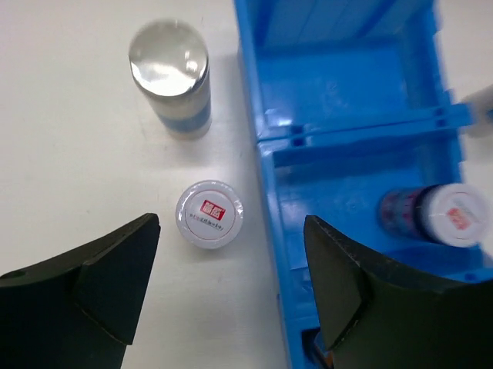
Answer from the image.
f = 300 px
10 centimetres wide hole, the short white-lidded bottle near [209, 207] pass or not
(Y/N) Y
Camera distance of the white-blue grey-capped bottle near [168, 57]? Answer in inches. 8.6 inches
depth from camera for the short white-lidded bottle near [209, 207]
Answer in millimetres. 268 millimetres
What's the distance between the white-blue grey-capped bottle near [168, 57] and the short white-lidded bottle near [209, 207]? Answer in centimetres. 12.6 centimetres
